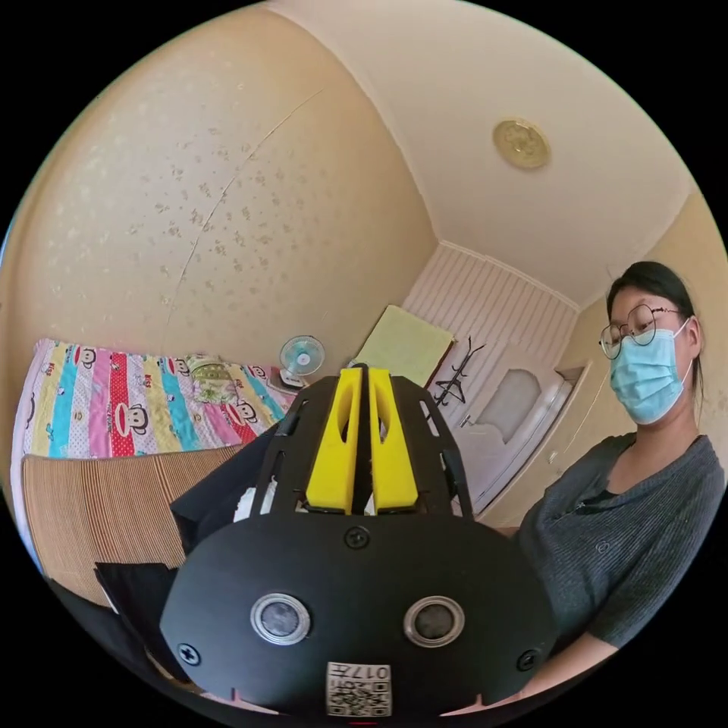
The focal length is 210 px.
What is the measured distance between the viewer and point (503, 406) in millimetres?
2185

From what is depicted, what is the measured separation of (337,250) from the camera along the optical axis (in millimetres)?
1541

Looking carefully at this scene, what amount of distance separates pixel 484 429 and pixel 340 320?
2059mm

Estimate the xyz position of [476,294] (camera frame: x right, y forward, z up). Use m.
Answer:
(1.330, 2.278, 0.921)

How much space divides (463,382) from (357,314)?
1.440 metres

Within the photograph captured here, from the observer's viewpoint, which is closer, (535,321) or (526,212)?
(526,212)

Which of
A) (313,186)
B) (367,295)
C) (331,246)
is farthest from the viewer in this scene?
(367,295)

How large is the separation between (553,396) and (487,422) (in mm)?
883

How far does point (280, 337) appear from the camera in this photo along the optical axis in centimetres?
162.4

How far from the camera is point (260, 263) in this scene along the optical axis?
1169 millimetres

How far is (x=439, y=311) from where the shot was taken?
8.057 feet

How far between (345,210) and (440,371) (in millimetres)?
1916

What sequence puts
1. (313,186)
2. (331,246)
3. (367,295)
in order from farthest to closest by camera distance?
(367,295), (331,246), (313,186)

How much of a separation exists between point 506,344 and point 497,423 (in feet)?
3.059

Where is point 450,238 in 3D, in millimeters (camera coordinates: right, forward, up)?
(1044, 2216, 1636)

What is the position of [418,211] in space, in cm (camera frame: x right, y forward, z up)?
(55.4, 184.0, 167.6)

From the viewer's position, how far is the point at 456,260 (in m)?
2.366

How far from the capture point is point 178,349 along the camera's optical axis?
3.297 ft

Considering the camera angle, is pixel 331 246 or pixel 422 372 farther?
pixel 422 372

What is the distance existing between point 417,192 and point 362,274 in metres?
1.061

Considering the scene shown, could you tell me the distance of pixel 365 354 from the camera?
2563 mm

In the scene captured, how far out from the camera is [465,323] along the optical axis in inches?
91.77

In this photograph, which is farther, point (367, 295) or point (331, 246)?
point (367, 295)
